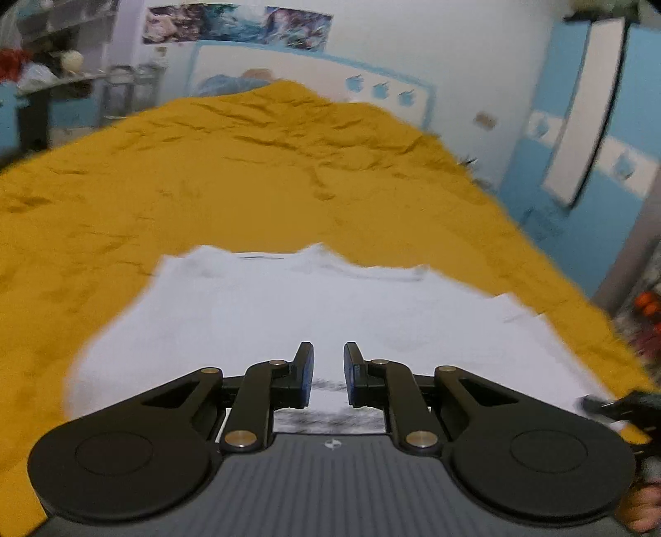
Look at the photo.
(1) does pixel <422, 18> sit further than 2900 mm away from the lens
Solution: no
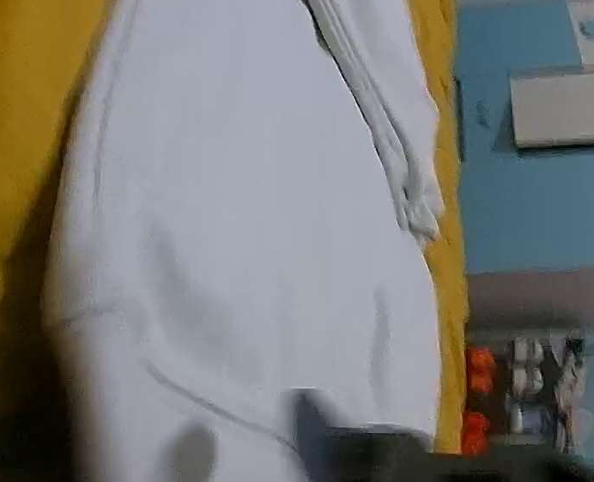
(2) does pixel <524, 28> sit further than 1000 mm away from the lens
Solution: yes
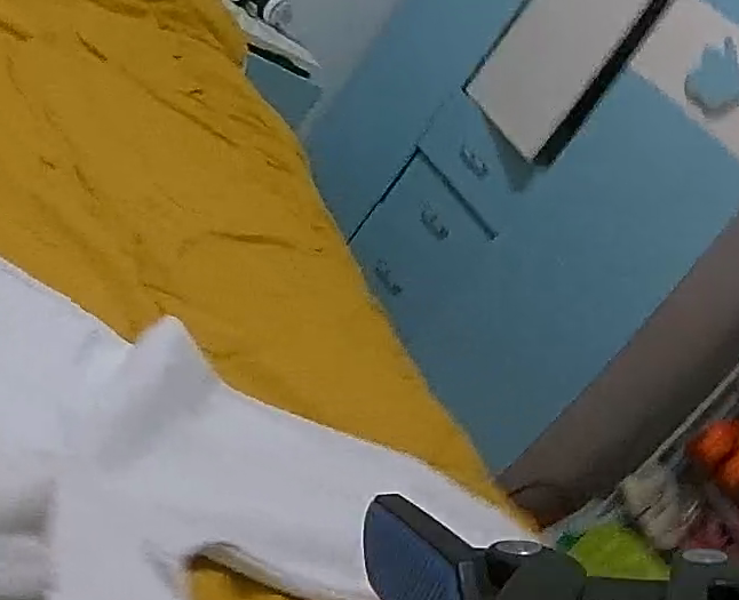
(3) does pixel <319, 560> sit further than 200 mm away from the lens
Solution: yes
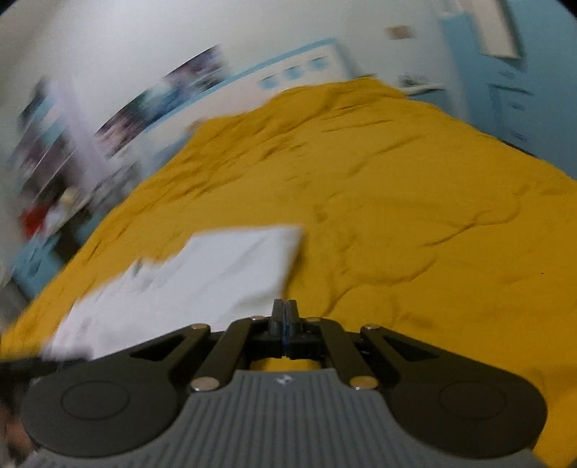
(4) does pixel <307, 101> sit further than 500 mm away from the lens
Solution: yes
